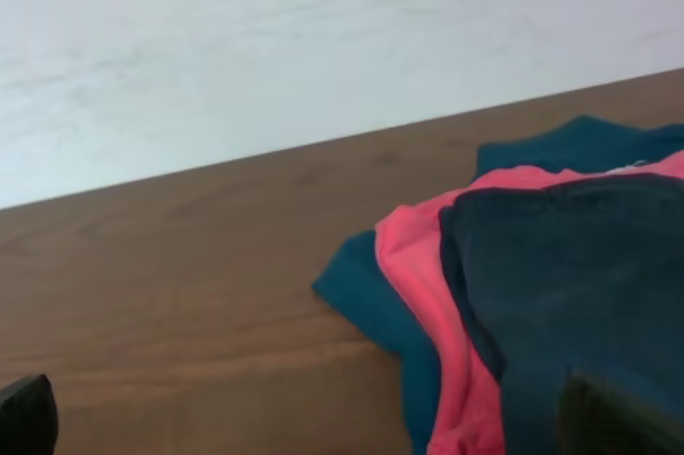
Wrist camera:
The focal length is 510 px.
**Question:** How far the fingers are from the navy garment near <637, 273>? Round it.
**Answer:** Around 0.26 metres to the navy garment near <637, 273>.

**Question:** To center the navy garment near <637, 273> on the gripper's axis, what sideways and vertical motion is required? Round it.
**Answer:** Move 0.18 metres right and 0.07 metres down.

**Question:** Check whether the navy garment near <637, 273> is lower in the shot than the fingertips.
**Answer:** No.

